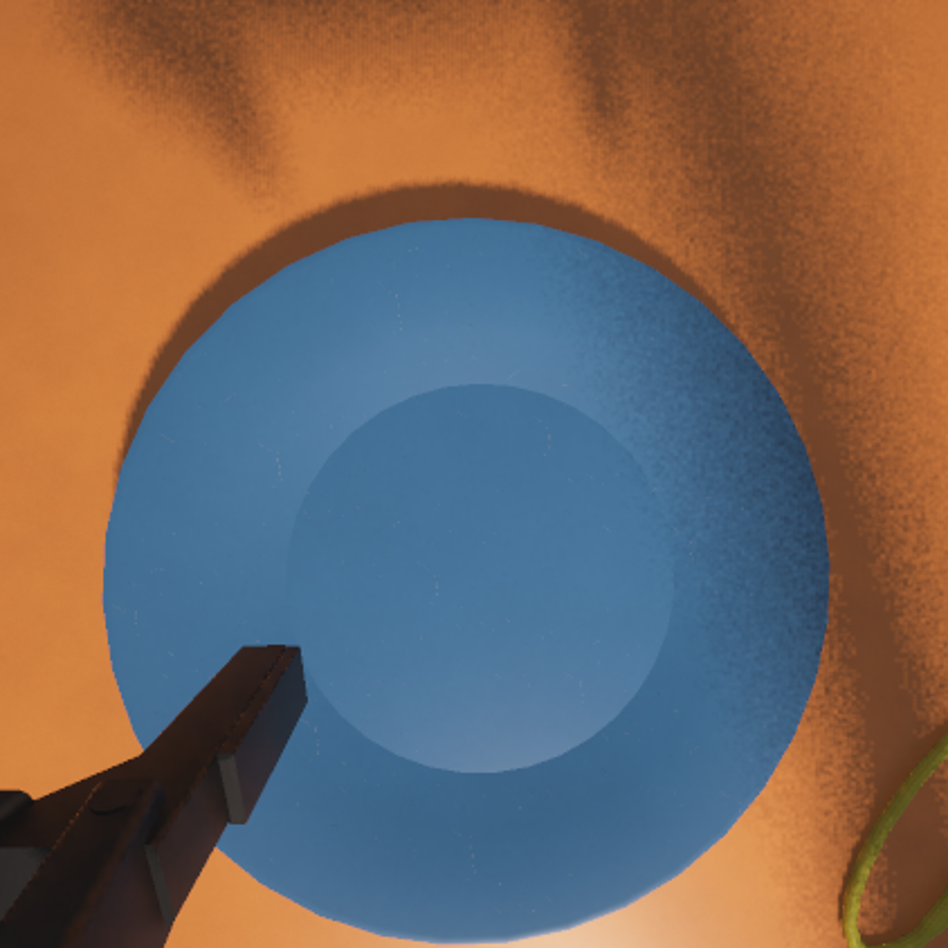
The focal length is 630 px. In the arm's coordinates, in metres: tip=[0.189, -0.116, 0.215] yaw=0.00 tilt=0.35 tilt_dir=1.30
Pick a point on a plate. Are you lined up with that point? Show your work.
Plate: at (477, 573)
Where the gripper would land: (524, 592)
Gap right in the picture ≈ -0.019 m
Gap up in the picture ≈ 0.008 m
Picture right, in the arm's axes = (cos(yaw), sin(yaw)) = (cos(0.00), sin(0.00)) = (1.000, 0.000)
Picture up, in the arm's axes = (-sin(yaw), cos(yaw)) = (0.000, 1.000)
Move = gap right × picture right + gap up × picture up = -0.019 × (1.000, 0.000) + 0.008 × (0.000, 1.000) = (-0.019, 0.008) m
Goal = tip + move = (0.189, -0.116) + (-0.019, 0.008) = (0.170, -0.108) m
Distance to move = √((-0.019)² + 0.008²) = 0.021 m
Lined up (within 0.02 m)? 0.021 ≥ 0.02, so no
